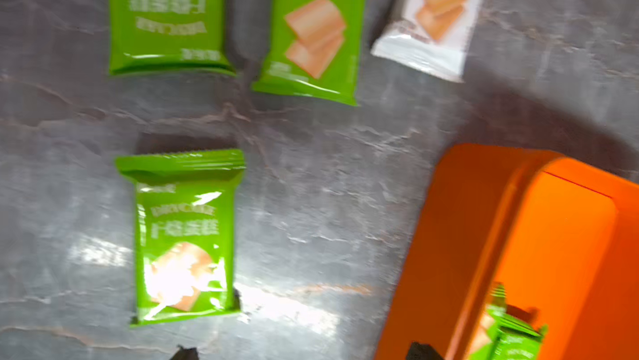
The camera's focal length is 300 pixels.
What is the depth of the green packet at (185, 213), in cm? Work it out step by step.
True size ≈ 7.8 cm
Edge pixels: (179, 152), (197, 316)
Apparent size = √((197 − 179)² + (316 − 152)²) = 165 px
Distance = focal length × true size / apparent size = 300 × 7.8 / 165 = 14.2 cm
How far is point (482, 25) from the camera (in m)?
0.180
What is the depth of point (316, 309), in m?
0.187
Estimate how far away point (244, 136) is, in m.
0.156
